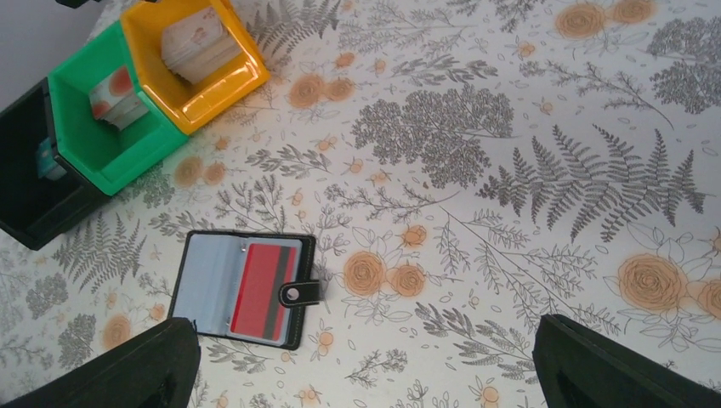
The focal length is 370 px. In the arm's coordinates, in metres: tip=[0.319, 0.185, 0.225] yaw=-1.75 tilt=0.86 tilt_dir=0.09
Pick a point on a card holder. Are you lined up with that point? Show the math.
Card holder: pixel (293, 295)
Spot straight below the gripper: (455, 346)
Offset right in the picture ≈ -0.126 m
Offset up in the picture ≈ 0.040 m
Picture right, in the arm's axes = (cos(yaw), sin(yaw)) = (cos(-1.75), sin(-1.75)) = (-0.178, -0.984)
Picture up, in the arm's axes = (-sin(yaw), cos(yaw)) = (0.984, -0.178)
Move = offset right × picture right + offset up × picture up = -0.126 × (-0.178, -0.984) + 0.040 × (0.984, -0.178) = (0.062, 0.117) m
Goal = tip + move = (0.319, 0.185) + (0.062, 0.117) = (0.381, 0.302) m
Length of the move = √(0.062² + 0.117²) = 0.132 m
Lined up (within 0.02 m)? 0.132 ≥ 0.02, so no
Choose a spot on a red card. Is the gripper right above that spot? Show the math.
Red card: pixel (259, 289)
Spot straight below the gripper: (455, 346)
Offset right in the picture ≈ -0.175 m
Offset up in the picture ≈ 0.051 m
Picture right, in the arm's axes = (cos(yaw), sin(yaw)) = (cos(-1.75), sin(-1.75)) = (-0.178, -0.984)
Picture up, in the arm's axes = (-sin(yaw), cos(yaw)) = (0.984, -0.178)
Move = offset right × picture right + offset up × picture up = -0.175 × (-0.178, -0.984) + 0.051 × (0.984, -0.178) = (0.081, 0.163) m
Goal = tip + move = (0.319, 0.185) + (0.081, 0.163) = (0.400, 0.348) m
Length of the move = √(0.081² + 0.163²) = 0.182 m
Lined up (within 0.02 m)? 0.182 ≥ 0.02, so no
